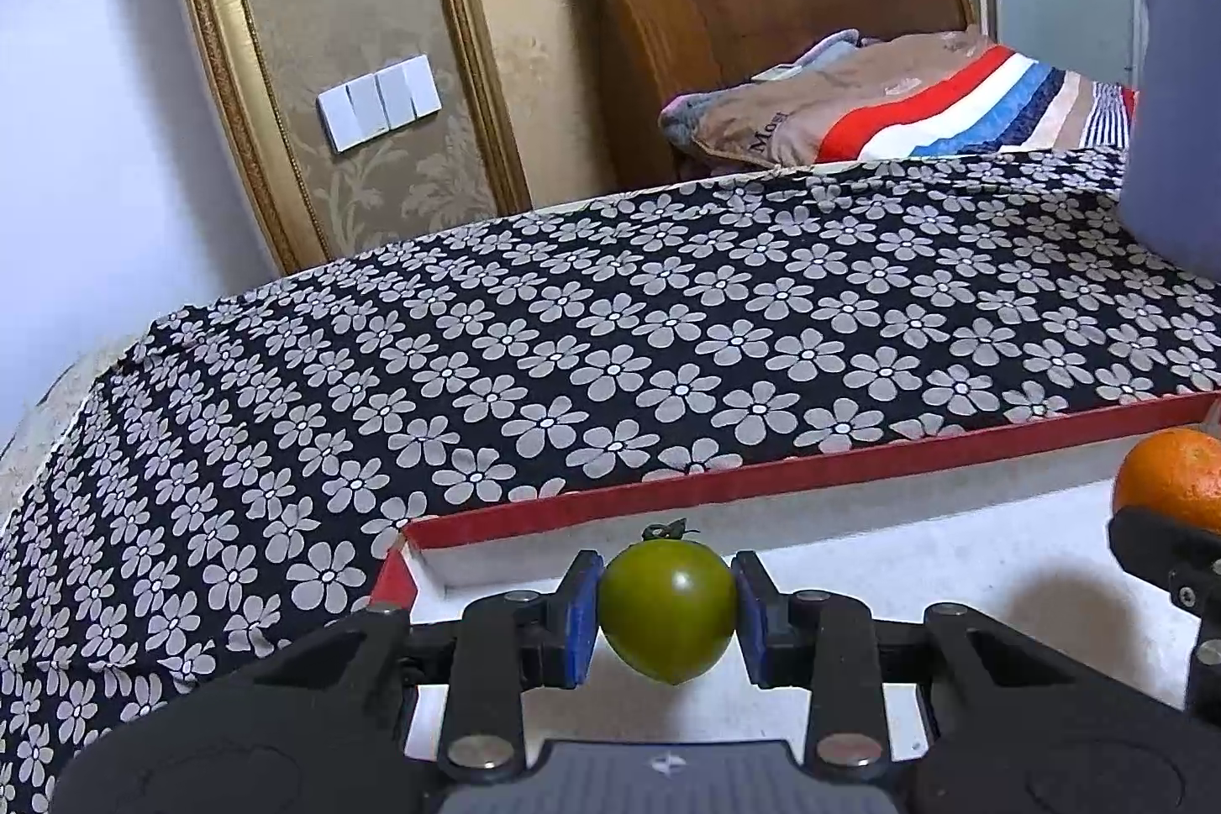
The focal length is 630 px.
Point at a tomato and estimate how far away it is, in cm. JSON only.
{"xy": [665, 593], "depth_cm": 13.1}
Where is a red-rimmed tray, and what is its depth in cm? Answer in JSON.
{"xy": [992, 522], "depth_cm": 19.8}
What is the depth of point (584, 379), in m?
0.303
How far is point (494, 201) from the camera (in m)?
0.940
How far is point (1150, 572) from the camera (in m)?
0.120
